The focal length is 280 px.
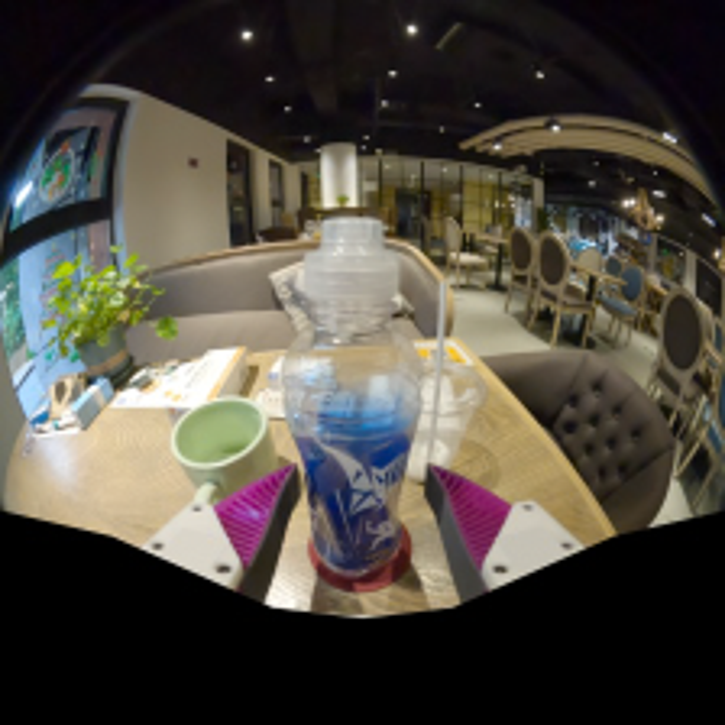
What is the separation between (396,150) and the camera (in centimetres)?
453.5

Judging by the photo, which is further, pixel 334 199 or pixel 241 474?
pixel 334 199

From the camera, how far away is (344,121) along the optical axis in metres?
3.66

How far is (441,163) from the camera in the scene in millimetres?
4911

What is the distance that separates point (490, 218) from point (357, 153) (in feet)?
10.71

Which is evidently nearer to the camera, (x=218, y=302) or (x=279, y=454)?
(x=279, y=454)

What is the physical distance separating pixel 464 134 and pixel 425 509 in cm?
632.1

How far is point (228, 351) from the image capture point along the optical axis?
0.42 m

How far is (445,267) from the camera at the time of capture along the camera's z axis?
16.751ft

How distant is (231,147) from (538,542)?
4.33 m

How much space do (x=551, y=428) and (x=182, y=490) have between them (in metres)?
0.88

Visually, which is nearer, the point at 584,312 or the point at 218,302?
the point at 218,302

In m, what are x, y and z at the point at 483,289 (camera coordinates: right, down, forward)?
(1.719, -1.025, 3.726)

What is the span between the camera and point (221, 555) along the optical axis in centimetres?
6.4

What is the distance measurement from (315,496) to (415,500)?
0.16 meters

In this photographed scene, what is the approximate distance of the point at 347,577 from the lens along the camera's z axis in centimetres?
17.9

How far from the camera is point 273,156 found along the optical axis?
409.2 centimetres

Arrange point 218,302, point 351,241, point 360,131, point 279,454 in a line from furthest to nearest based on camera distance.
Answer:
1. point 360,131
2. point 218,302
3. point 279,454
4. point 351,241

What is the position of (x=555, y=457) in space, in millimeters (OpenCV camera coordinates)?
(242, 123, 281)

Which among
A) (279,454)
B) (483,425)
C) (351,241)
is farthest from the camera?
(483,425)

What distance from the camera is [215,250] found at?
2696mm

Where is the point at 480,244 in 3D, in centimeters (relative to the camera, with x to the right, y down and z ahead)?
(224.9, -225.4, 481.1)

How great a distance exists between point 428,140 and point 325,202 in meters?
2.66
